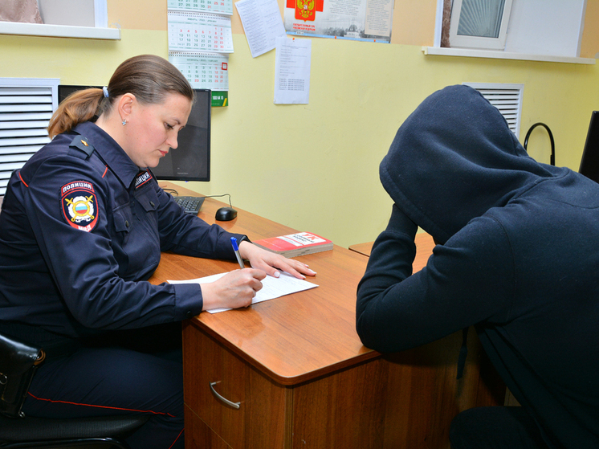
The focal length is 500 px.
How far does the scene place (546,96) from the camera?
3.84m

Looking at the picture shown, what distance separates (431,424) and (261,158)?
178 cm

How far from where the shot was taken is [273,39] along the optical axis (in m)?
2.57

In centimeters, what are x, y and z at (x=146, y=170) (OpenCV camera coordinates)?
(-43, -15, 142)

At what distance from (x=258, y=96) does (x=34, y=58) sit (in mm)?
1031

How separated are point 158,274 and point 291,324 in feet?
1.56

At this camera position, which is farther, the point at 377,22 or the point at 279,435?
the point at 377,22

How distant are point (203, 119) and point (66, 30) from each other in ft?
2.13

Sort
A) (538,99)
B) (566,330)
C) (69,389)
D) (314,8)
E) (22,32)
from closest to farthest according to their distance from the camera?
1. (566,330)
2. (69,389)
3. (22,32)
4. (314,8)
5. (538,99)

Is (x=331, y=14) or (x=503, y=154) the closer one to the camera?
(x=503, y=154)

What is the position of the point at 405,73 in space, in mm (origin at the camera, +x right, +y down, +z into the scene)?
(644, -920, 3076)

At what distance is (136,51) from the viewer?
224 cm

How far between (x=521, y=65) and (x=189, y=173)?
2.71 metres

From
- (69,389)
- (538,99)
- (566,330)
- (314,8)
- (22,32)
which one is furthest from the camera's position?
(538,99)

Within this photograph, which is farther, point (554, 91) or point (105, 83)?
point (554, 91)

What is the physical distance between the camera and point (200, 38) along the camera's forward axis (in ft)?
7.72

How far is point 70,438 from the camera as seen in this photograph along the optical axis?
1.14 metres

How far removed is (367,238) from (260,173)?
0.94 m

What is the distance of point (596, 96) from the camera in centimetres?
406

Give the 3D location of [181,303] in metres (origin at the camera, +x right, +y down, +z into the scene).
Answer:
(-0.26, 0.17, 1.12)

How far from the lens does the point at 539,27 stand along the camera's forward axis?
3.72 meters

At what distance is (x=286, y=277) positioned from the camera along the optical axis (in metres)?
1.40

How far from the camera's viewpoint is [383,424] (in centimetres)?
114
